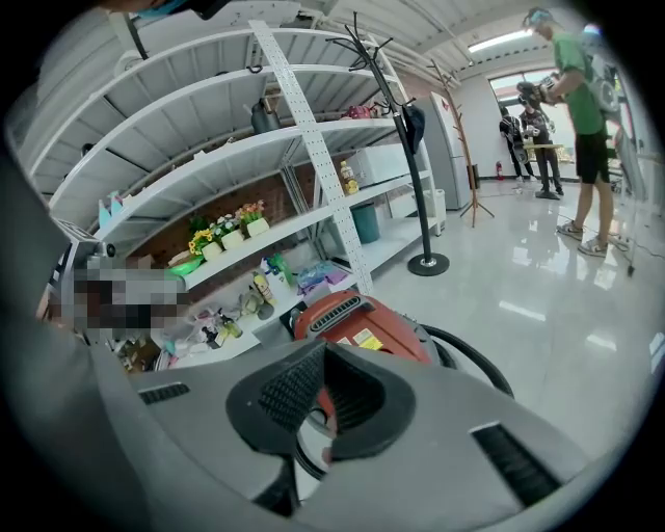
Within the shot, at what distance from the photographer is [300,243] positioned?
140.1 cm

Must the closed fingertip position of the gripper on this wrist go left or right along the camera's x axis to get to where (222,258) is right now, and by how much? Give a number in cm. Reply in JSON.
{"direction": "left", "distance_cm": 45.4}

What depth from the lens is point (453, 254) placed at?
100.4 cm

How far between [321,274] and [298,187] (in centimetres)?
78.0

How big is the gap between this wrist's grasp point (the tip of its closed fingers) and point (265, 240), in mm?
638

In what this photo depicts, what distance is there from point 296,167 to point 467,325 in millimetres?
1588

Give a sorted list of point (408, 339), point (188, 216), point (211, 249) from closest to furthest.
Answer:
point (408, 339), point (211, 249), point (188, 216)

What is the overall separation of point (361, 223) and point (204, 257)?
3.561ft

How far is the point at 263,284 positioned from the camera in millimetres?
899

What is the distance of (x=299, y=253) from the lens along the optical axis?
55.32 inches

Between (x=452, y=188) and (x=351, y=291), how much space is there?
2.15 metres

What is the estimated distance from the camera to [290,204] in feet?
4.24

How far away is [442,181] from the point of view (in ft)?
5.28

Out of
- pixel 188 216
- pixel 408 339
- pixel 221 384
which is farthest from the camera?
pixel 188 216

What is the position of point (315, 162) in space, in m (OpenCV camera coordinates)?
(-0.069, -0.491, 0.674)

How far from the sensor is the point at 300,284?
0.90 metres

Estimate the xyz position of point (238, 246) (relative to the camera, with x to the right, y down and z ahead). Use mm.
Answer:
(-455, -91, 716)

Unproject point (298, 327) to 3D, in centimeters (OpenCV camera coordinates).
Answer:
(-6.7, 13.5, 32.1)

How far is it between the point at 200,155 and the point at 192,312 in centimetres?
121.3

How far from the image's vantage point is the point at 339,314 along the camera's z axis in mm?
267

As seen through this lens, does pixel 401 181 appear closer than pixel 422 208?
No

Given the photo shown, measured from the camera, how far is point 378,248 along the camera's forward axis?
3.624 ft

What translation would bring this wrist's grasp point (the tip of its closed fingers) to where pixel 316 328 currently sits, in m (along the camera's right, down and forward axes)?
(-0.016, 0.056, 0.149)

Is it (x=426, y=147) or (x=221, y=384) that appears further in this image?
(x=426, y=147)

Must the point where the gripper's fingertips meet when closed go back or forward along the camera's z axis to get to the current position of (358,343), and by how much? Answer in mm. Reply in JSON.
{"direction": "forward", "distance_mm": 139}

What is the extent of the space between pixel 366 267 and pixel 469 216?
5.082 ft

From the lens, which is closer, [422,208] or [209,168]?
[209,168]
